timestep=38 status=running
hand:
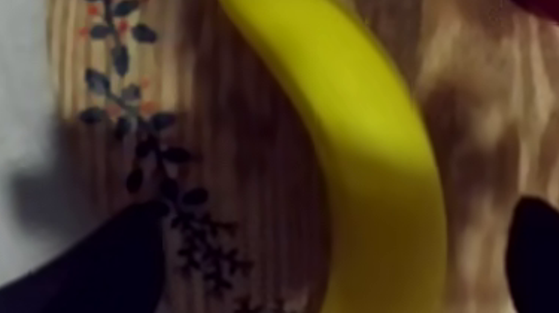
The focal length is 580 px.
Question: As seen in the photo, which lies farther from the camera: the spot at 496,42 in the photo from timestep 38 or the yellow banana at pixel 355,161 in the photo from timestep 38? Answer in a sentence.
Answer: I think the spot at 496,42 in the photo from timestep 38.

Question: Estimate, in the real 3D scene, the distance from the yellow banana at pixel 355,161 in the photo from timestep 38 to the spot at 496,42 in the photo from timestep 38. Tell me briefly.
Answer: Roughly 74 mm.

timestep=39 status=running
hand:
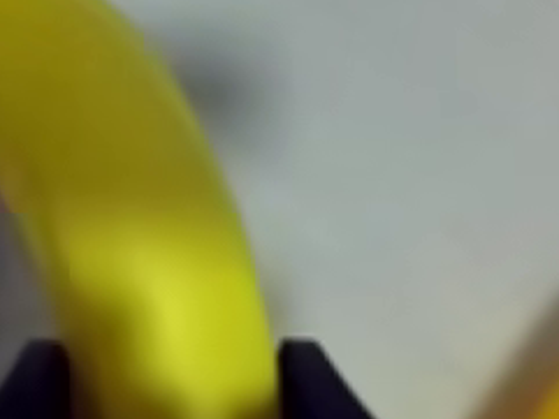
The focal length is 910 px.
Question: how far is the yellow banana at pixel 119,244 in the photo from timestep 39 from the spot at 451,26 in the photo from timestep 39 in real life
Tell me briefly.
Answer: Somewhere around 290 mm.

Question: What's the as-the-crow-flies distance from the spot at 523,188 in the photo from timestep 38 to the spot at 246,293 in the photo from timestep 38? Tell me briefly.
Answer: Just about 100 mm.

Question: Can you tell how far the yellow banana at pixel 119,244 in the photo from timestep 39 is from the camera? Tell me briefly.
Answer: About 120 mm from the camera.

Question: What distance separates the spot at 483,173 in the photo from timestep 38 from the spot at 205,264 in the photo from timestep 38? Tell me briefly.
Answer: Around 95 mm, point to point.

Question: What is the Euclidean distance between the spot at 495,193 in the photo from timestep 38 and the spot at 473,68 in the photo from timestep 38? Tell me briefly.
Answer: Approximately 43 mm.

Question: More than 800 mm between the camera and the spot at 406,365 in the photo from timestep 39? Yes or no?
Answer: no

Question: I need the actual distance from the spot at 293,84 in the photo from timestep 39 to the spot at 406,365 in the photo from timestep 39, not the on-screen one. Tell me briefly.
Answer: Looks like 120 mm.

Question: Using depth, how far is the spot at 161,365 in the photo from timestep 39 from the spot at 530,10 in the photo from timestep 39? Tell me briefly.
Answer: Around 328 mm.

